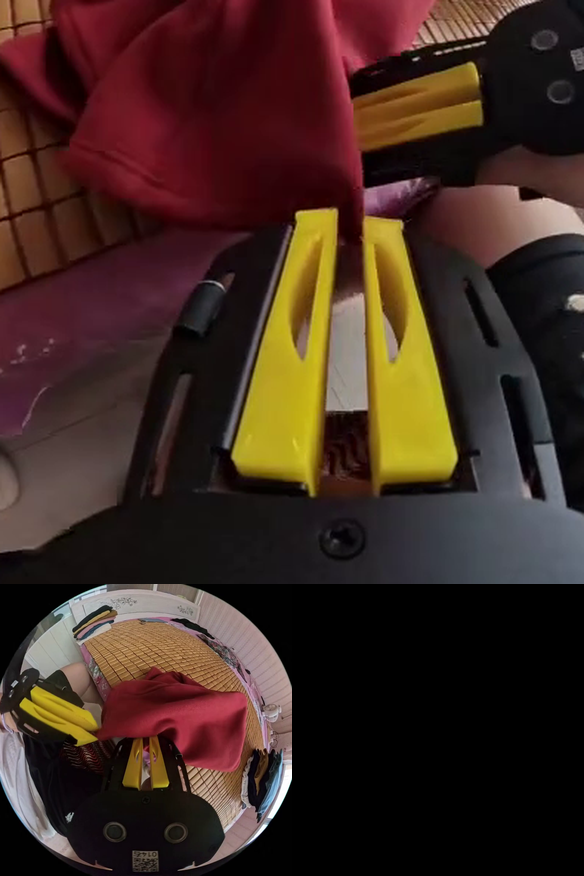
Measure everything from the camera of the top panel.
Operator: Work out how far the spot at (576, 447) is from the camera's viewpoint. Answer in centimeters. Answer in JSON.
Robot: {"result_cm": 23.0}
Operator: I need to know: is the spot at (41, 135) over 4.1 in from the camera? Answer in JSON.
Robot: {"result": true}
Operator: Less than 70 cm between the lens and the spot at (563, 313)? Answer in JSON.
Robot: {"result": true}
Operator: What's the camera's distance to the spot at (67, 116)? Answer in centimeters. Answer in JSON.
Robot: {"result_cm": 24.7}
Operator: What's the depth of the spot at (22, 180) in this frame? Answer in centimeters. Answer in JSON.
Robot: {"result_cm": 24.5}
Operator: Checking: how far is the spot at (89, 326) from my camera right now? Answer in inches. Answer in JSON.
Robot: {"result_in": 11.0}
